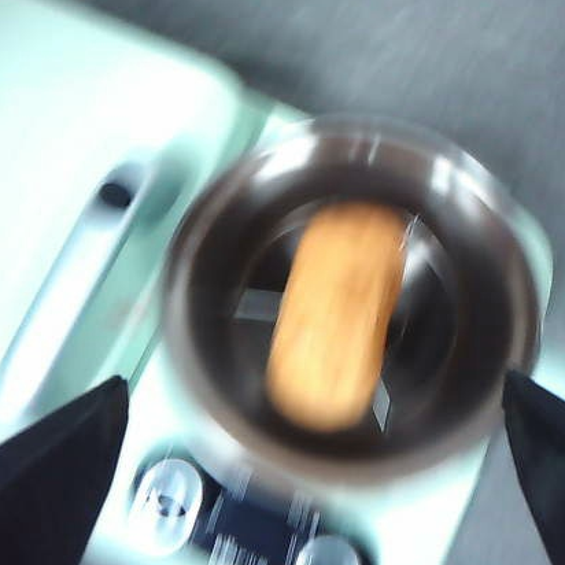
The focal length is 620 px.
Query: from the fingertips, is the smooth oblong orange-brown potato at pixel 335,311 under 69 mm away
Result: No.
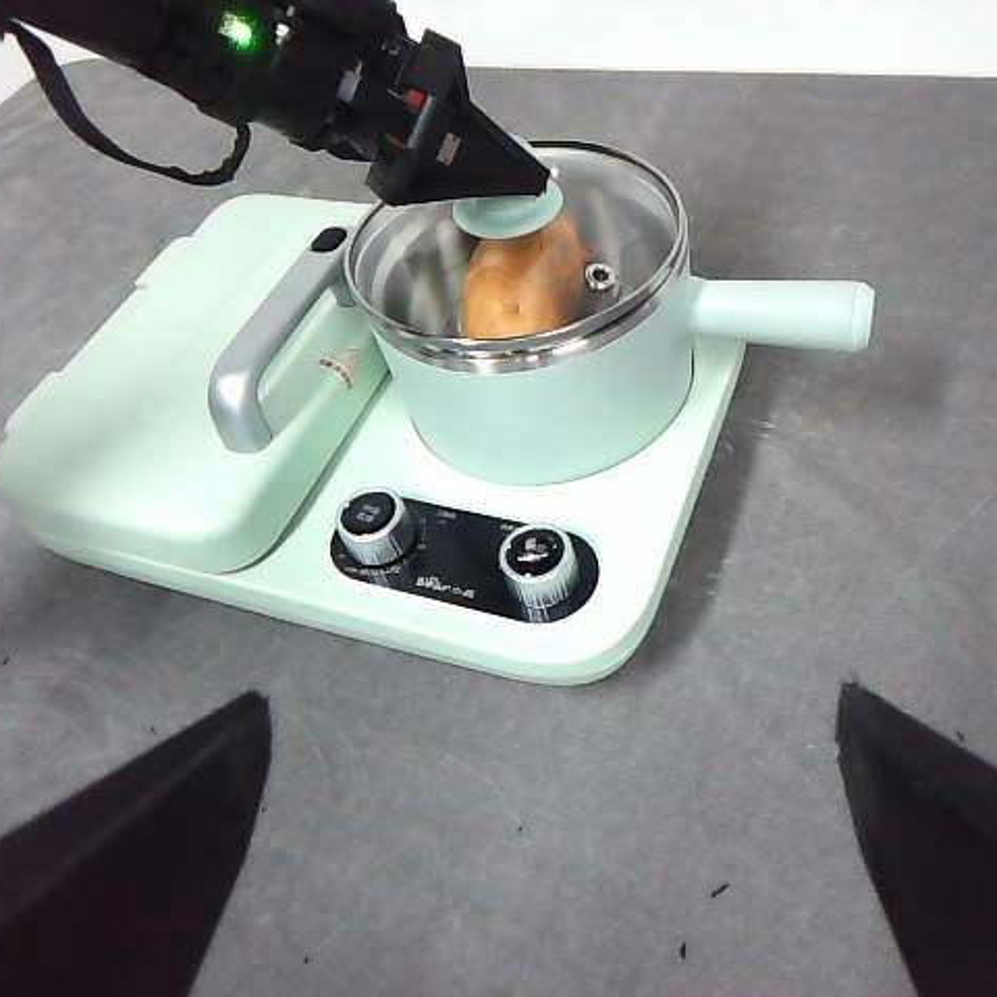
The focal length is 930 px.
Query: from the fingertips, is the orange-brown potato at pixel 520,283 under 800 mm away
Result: Yes.
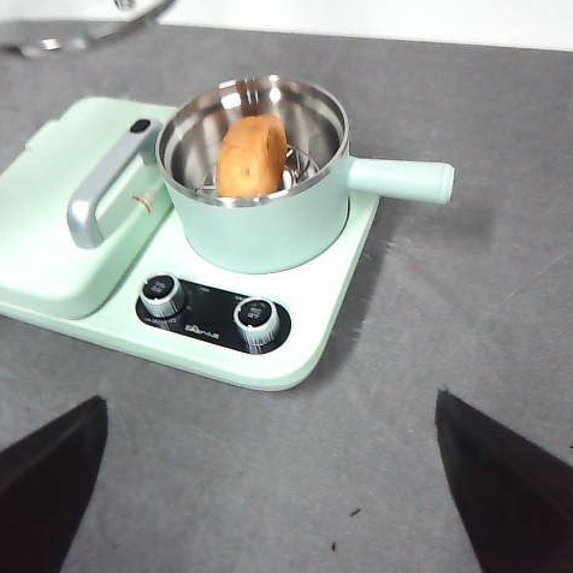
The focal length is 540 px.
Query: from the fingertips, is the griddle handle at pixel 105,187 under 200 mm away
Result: No.
